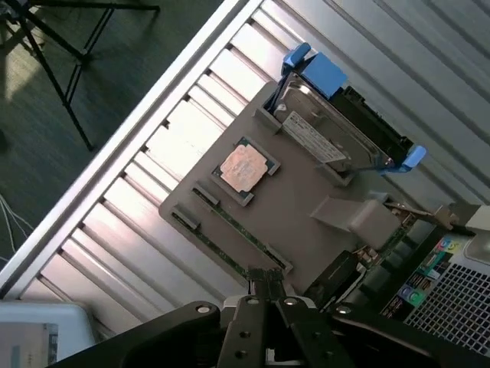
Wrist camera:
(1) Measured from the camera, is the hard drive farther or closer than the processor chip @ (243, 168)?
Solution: closer
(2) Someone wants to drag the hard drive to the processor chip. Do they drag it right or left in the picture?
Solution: left
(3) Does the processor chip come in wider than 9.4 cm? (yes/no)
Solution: no
